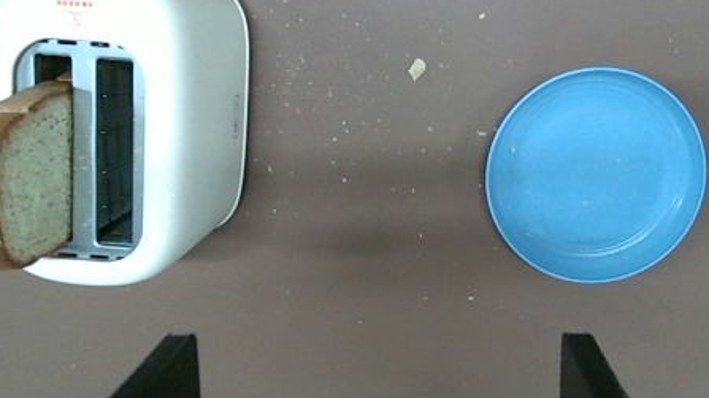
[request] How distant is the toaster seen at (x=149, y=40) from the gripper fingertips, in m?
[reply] 0.310 m.
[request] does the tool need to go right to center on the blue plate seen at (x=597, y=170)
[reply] Yes.
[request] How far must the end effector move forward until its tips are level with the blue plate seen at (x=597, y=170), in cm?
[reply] 40.4 cm.
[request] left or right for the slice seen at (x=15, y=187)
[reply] Left.
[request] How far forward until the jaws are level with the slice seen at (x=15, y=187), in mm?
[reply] 193 mm.
